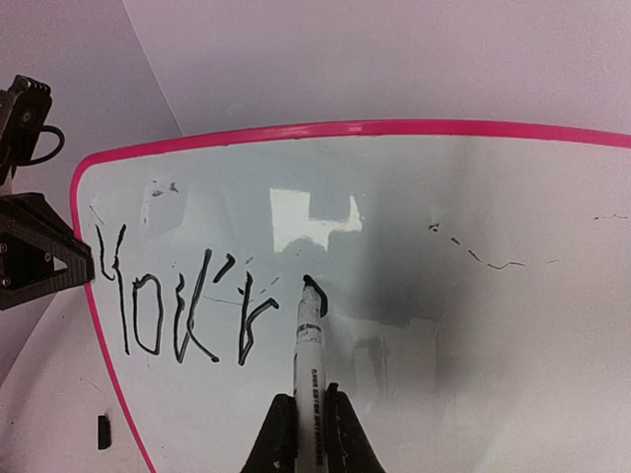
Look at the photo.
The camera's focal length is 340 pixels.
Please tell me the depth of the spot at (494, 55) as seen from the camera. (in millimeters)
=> 346
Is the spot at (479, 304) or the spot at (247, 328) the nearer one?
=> spot at (479, 304)
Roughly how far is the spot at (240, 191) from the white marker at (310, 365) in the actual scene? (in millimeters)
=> 76
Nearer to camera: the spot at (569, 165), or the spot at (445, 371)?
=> spot at (569, 165)
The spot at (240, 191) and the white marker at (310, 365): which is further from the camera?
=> spot at (240, 191)
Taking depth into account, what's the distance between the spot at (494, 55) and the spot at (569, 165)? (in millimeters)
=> 344
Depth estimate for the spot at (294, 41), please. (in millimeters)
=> 453
